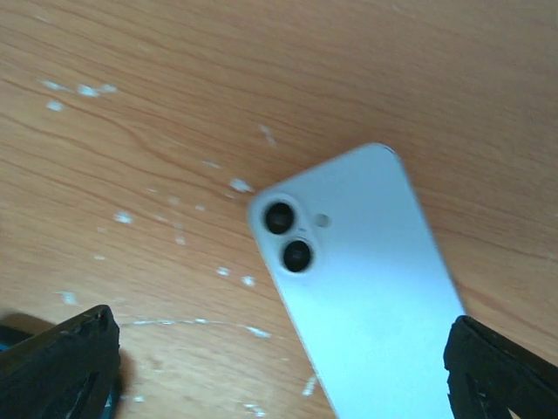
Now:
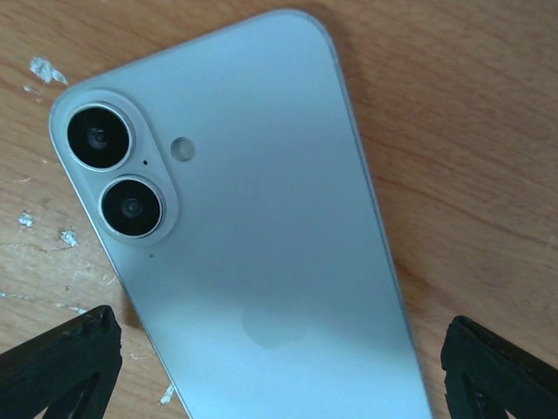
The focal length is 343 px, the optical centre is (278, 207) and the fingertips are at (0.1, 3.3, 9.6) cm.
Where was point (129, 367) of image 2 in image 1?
[283, 369]
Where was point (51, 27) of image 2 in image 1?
[243, 163]
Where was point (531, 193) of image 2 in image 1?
[529, 227]
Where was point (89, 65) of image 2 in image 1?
[265, 181]
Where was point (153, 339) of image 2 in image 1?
[306, 341]
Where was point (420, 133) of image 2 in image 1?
[453, 198]
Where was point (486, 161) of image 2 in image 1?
[496, 211]
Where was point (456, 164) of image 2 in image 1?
[477, 214]
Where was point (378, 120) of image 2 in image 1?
[427, 194]
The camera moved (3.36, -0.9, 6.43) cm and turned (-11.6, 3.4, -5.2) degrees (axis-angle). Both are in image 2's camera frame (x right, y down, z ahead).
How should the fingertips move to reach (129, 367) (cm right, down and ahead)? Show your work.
Same point in image 1: (283, 369)
Lens distortion: small
With the camera's turn undone = (283, 369) rotated by (11.6, -3.4, 5.2) degrees = (252, 290)
Parallax in x = 252 - 129 = 123 px
Pixels from centre = 252 - 278 = -26 px
Depth = (focal length · move right - pixels from centre · move ahead) / parallax = (343 · 3.36 - (-26) · 6.43) / 123 = (1152.48 - (-167.18)) / 123 = 1319.66 / 123 = 10.7 cm
Right of the camera = (x - centre x) · depth / focal length = (129 - 278) · 10.7 / 343 = -4.6 cm
Down from the camera = (y - centre y) · depth / focal length = (367 - 207) · 10.7 / 343 = 5.0 cm
Offset = (right, down, depth) - fingertips = (-4.6, 5.0, 10.7) - (0.1, 3.3, 9.6) = (-4.7, 1.7, 1.1) cm
Would closing now pinch that exact spot? no
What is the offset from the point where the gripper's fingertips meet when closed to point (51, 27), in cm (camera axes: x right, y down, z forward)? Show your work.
Same point in image 1: (243, 163)
Lens distortion: small
With the camera's turn undone = (243, 163) rotated by (11.6, -3.4, 5.2) degrees = (228, 85)
Parallax in x = 228 - 51 = 177 px
Pixels from centre = 228 - 278 = -50 px
Depth = (focal length · move right - pixels from centre · move ahead) / parallax = (343 · 3.36 - (-50) · 6.43) / 177 = (1152.48 - (-321.5)) / 177 = 1473.98 / 177 = 8.3 cm
Right of the camera = (x - centre x) · depth / focal length = (51 - 278) · 8.3 / 343 = -5.5 cm
Down from the camera = (y - centre y) · depth / focal length = (27 - 207) · 8.3 / 343 = -4.4 cm
Offset = (right, down, depth) - fingertips = (-5.5, -4.4, 8.3) - (0.1, 3.3, 9.6) = (-5.6, -7.7, -1.3) cm
Would closing now pinch that exact spot? no
